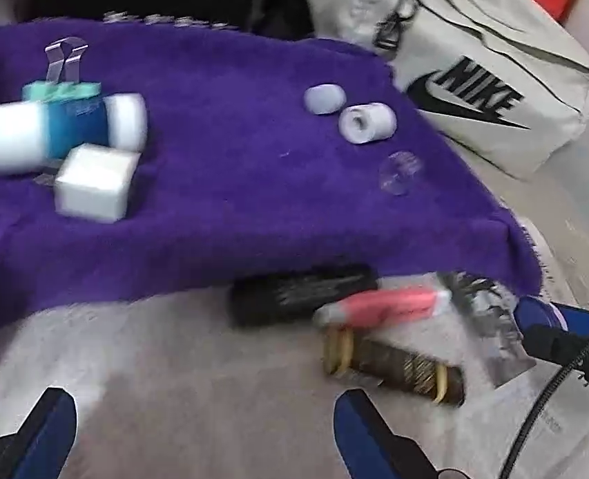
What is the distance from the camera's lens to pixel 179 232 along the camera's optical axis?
0.504ft

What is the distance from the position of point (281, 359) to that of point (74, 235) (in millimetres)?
99

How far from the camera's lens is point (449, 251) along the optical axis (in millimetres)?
246

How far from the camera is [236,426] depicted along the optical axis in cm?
14.8

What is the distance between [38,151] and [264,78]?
0.677 feet

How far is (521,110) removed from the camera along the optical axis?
38.3 centimetres

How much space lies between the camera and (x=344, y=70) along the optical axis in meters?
0.358

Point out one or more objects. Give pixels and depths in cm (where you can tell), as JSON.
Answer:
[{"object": "white cube", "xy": [94, 180], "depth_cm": 16.2}, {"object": "white-and-blue roll", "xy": [65, 133], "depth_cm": 17.2}, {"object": "binder clip", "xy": [65, 79]}]

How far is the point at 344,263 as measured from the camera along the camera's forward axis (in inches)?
8.27

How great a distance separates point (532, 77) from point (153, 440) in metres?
0.459

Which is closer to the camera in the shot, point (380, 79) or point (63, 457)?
point (63, 457)

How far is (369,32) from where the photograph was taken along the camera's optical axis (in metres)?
0.359

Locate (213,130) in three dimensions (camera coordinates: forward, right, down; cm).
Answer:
(26.0, -4.9, -6.9)

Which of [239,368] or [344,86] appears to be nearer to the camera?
[239,368]

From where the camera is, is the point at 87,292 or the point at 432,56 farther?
the point at 432,56

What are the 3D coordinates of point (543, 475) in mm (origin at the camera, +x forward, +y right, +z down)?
(186, 152, 125)

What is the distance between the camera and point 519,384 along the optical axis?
8.99 inches
